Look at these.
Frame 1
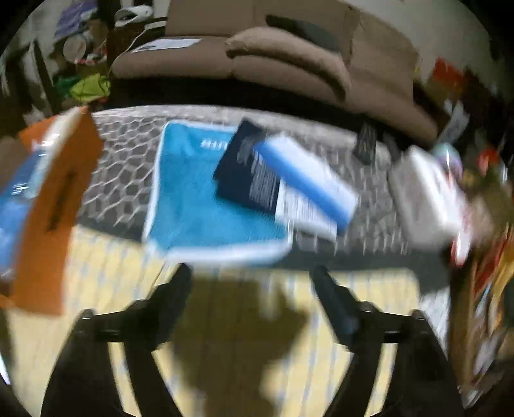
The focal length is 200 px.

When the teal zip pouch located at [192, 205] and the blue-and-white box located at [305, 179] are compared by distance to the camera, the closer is the teal zip pouch.
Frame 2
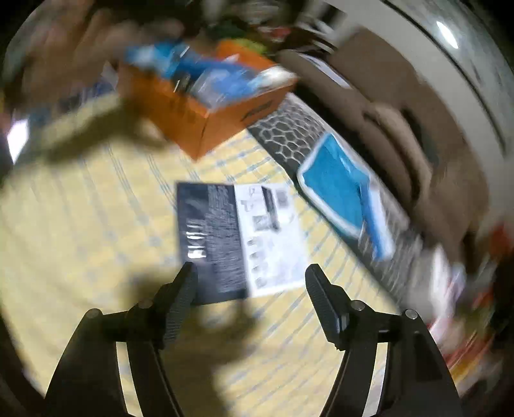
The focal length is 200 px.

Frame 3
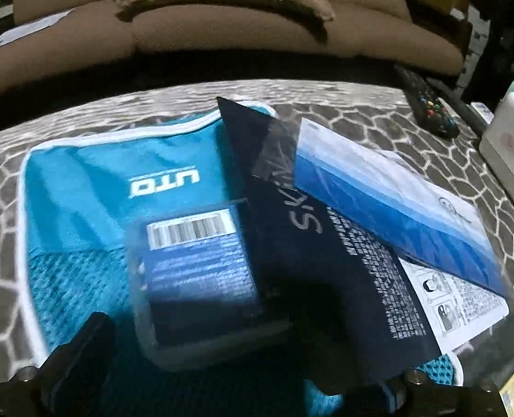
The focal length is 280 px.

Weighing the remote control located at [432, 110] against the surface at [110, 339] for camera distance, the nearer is the surface at [110, 339].
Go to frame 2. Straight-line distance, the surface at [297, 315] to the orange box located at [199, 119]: 11.3 inches.
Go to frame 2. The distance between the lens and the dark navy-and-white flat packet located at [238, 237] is 9.8 inches.
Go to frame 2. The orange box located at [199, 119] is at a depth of 8.8 inches.
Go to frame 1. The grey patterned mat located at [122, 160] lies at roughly 10.5 inches from the camera.
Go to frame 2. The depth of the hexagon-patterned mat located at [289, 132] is 16.0 inches.
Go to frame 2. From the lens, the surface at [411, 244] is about 18.4 inches away.
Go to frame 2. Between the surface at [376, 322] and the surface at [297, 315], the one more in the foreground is the surface at [376, 322].
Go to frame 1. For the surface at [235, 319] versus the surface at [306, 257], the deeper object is the surface at [306, 257].
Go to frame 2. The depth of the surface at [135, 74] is 8.7 inches.
